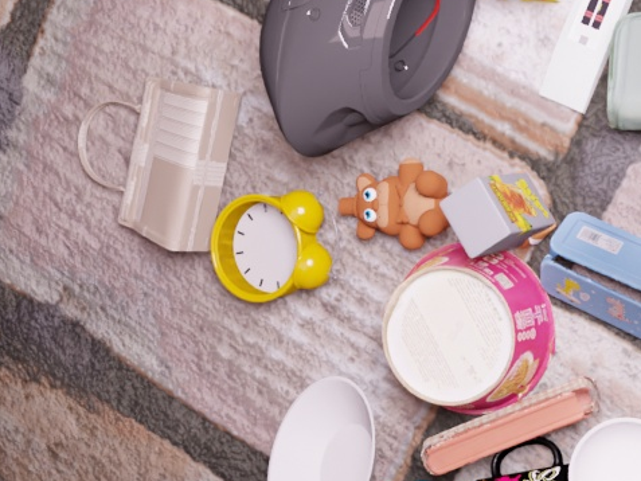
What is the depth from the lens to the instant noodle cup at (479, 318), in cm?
122.8
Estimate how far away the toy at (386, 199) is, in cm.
125.8
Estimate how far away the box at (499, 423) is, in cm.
122.5
